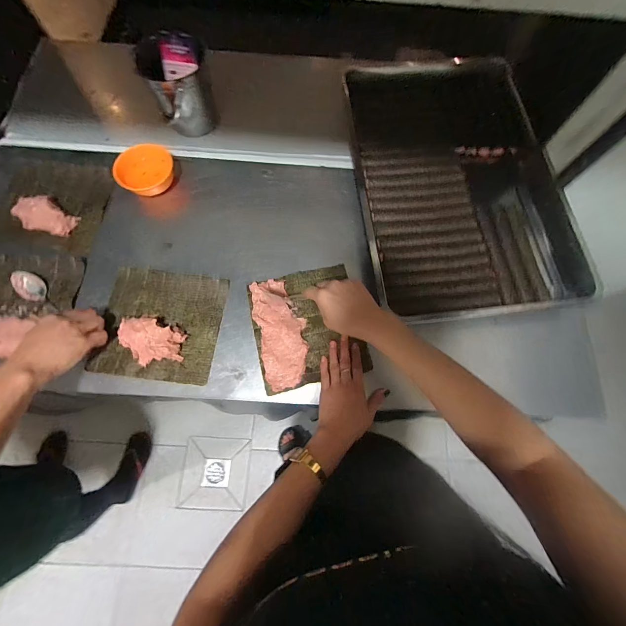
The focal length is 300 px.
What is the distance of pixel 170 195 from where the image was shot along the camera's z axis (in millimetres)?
606

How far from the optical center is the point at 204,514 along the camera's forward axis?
117.0cm

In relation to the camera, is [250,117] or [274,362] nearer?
[274,362]

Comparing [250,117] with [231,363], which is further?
[250,117]

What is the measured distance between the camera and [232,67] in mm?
669

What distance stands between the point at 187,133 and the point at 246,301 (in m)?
0.427

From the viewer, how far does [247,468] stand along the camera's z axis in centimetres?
120.7

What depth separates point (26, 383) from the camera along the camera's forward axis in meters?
0.398

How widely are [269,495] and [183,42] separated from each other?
0.790 metres

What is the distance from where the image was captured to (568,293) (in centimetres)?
53.8

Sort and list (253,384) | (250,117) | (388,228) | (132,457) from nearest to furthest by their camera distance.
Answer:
(253,384)
(388,228)
(250,117)
(132,457)

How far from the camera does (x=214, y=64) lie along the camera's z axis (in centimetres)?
65.8

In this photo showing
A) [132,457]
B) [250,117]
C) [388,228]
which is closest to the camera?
[388,228]

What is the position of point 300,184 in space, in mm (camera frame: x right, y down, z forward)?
(-25, -265, 620)

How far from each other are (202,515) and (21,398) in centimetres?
101.7

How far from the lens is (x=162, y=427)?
124.6cm

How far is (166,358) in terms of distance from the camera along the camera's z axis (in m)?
0.515

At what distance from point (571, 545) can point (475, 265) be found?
0.422 meters

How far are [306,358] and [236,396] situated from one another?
0.129 metres

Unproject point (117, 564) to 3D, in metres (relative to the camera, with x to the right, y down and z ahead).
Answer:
(-0.685, 0.884, 1.109)

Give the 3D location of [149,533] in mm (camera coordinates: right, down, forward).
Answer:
(-595, 804, 1143)

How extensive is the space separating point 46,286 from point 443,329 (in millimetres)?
734
